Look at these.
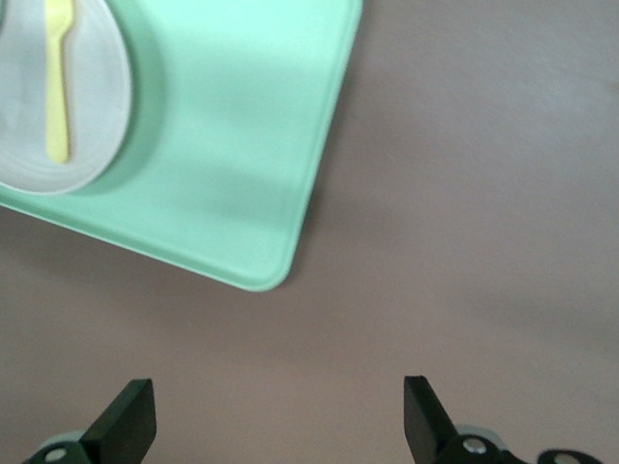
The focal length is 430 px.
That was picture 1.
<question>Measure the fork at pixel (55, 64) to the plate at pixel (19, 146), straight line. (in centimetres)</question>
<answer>8.9</answer>
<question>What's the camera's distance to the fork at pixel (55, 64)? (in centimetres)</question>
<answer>33.5</answer>
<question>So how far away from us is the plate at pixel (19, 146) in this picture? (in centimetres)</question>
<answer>37.4</answer>
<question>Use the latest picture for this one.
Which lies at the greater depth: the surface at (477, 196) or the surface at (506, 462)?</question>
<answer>surface at (477, 196)</answer>
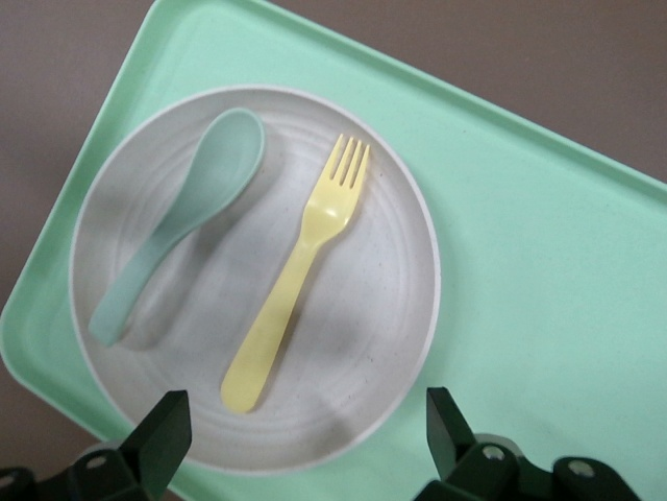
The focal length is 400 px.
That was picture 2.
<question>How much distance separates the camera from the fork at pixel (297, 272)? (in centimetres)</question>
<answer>21.5</answer>
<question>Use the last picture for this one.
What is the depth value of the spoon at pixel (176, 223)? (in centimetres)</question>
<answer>21.2</answer>
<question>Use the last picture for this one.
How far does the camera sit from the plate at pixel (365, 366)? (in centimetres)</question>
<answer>21.5</answer>
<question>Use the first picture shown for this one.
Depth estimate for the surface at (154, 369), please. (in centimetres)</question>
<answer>43.8</answer>
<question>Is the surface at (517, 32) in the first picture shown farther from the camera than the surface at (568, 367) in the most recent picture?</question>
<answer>yes</answer>
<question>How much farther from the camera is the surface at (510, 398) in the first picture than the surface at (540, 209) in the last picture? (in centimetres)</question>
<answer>16.0</answer>
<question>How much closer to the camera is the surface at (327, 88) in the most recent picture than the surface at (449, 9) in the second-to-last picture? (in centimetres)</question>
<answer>5.3</answer>
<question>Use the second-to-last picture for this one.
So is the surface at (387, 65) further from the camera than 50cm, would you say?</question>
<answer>no</answer>
